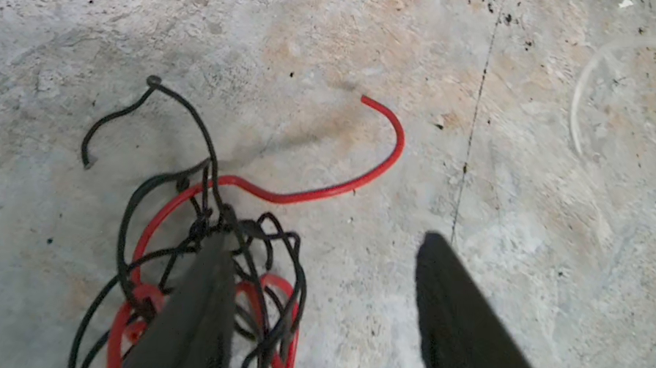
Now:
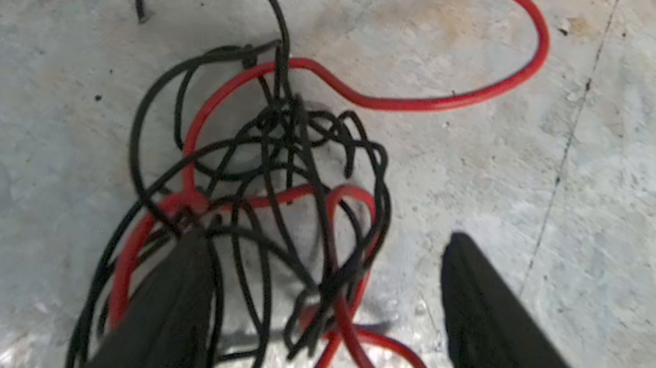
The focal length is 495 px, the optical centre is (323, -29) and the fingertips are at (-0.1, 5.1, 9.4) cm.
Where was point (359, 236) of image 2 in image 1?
[282, 308]
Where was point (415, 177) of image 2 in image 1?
[328, 270]
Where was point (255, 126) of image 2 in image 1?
[191, 237]
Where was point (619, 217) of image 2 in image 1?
[505, 280]
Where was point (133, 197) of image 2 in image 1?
[82, 326]
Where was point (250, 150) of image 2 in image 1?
[187, 261]
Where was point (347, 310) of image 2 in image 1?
[282, 367]
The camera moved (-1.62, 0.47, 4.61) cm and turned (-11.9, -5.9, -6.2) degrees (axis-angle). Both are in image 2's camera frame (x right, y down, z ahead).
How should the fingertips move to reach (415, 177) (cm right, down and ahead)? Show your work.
In image 1: (328, 270)
Lens distortion: small
Corrected for the turn = (328, 270) rotated by (11.9, 5.9, 6.2) degrees = (352, 146)
Shift in x = 352 - 415 = -63 px
Pixels from centre = 352 - 323 = 29 px
Depth = (focal length · move right - pixels from centre · move ahead) / shift = (495 · (-1.62) - 29 · 4.61) / (-63) = (-801.9 - 133.69) / (-63) = -935.59 / (-63) = 14.9 cm
Right of the camera ≈ 2.8 cm
Down from the camera ≈ 5.8 cm
Offset = (right, down, depth) - fingertips = (2.8, 5.8, 14.9) - (-0.1, 5.1, 9.4) = (2.9, 0.7, 5.5) cm
Is that point where the fingertips would close? no
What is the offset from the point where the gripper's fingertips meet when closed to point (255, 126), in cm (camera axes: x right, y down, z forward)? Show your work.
In image 1: (191, 237)
Lens distortion: small
Corrected for the turn = (191, 237) rotated by (11.9, 5.9, 6.2) degrees = (233, 101)
Shift in y = 101 - 126 = -25 px
Pixels from centre = 101 - (-29) = 130 px
Depth = (focal length · move down - pixels from centre · move ahead) / shift = (495 · 0.47 - 130 · 4.61) / (-25) = (232.65 - 599.3) / (-25) = -366.65 / (-25) = 14.7 cm
Right of the camera ≈ -2.0 cm
Down from the camera ≈ 4.3 cm
Offset = (right, down, depth) - fingertips = (-2.0, 4.3, 14.7) - (-0.1, 5.1, 9.4) = (-1.9, -0.8, 5.3) cm
Is that point where the fingertips would close? no
